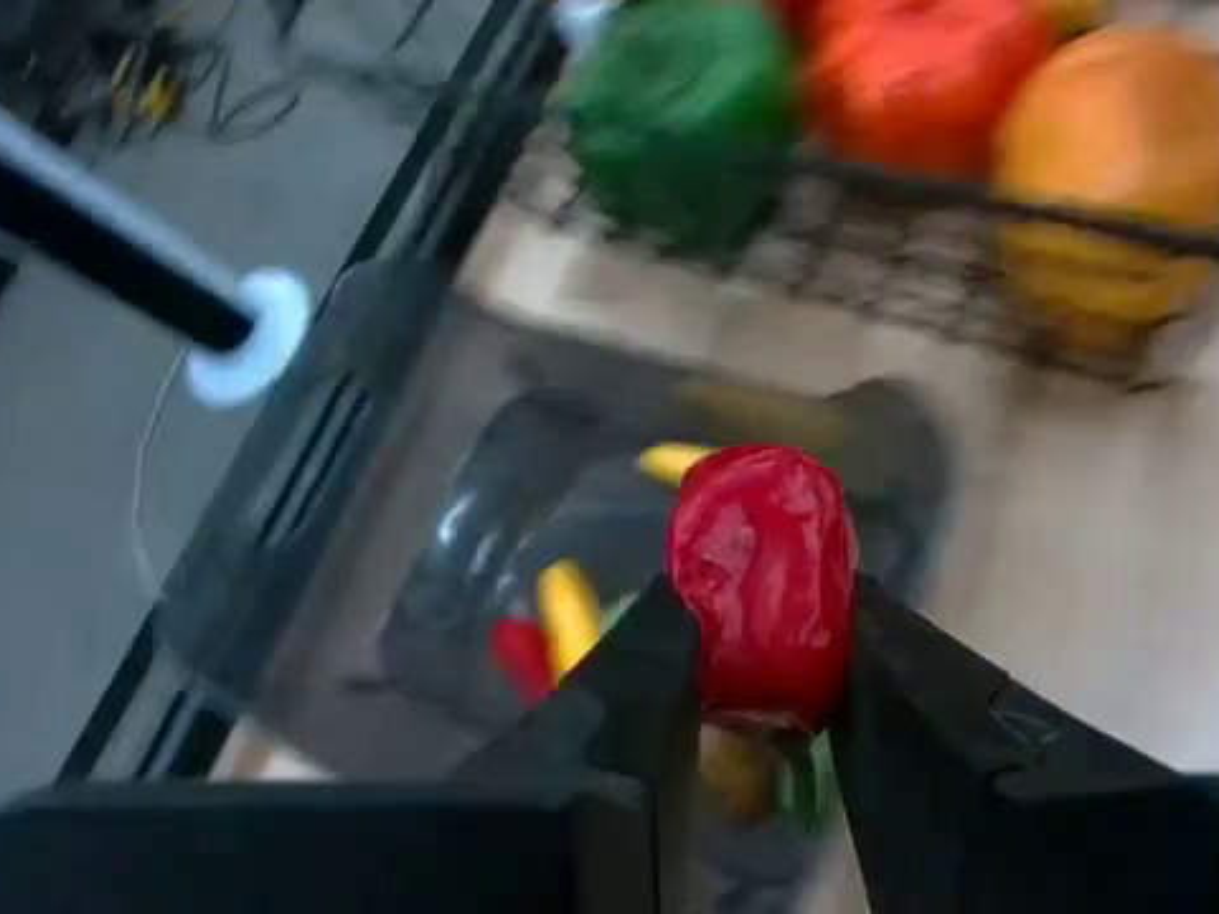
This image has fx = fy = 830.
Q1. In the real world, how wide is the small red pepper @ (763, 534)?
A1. 2 centimetres

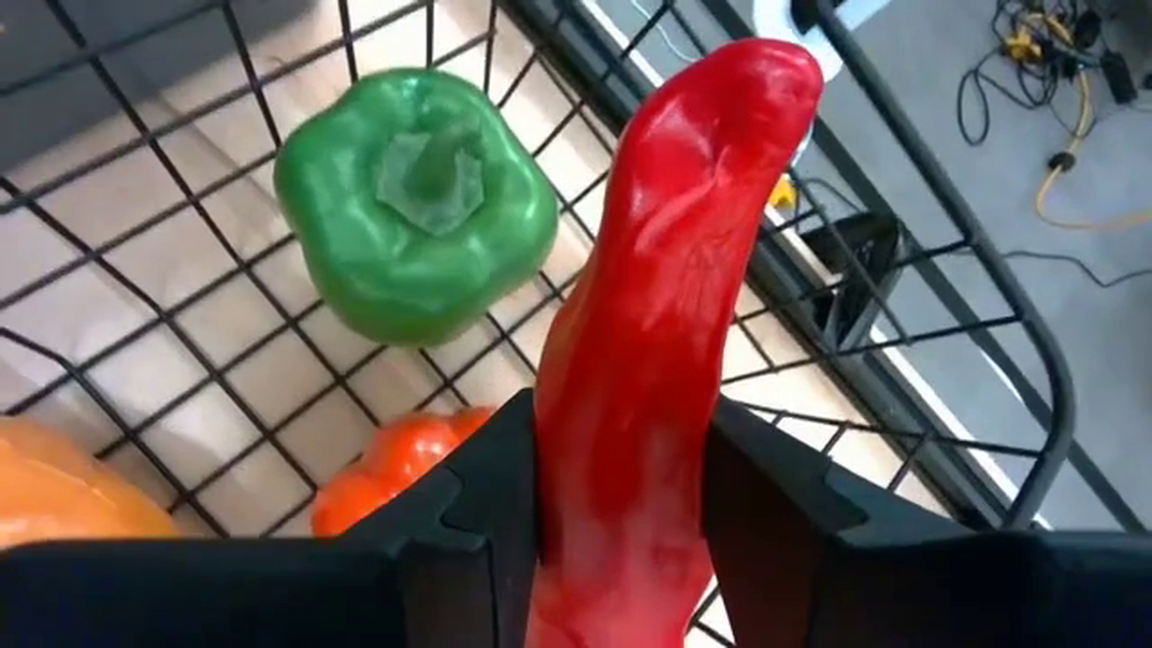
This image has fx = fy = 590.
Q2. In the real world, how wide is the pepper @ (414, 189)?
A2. 7 centimetres

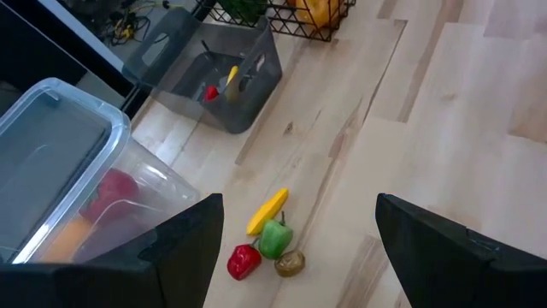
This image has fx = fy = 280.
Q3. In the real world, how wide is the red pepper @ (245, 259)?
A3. 3 centimetres

